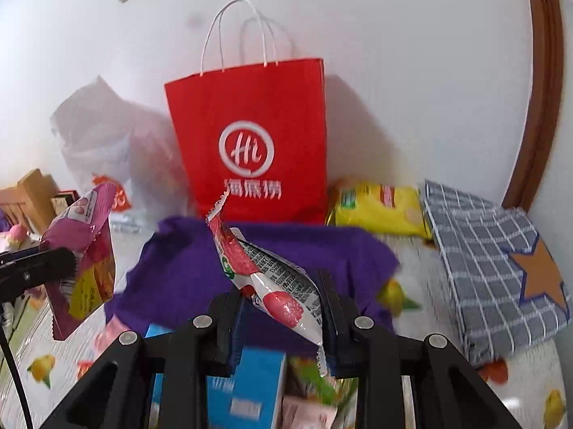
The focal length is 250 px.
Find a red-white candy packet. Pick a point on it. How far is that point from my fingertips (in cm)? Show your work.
Where the fingertips would meet: pixel (285, 281), depth ≈ 12.9 cm
Red-white candy packet: pixel (277, 286), depth ≈ 8.7 cm
Forward = object depth - fingertip depth = 8.7 - 12.9 = -4.2 cm
Right of the fingertips ≈ -0.3 cm
Down from the fingertips ≈ -1.0 cm
Total distance = √(forward² + right² + down²) = √((-4.2)² + (-0.3)² + (-1.0)²) = 4.3 cm
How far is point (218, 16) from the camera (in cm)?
31.0
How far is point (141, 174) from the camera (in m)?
0.371
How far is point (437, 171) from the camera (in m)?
0.428
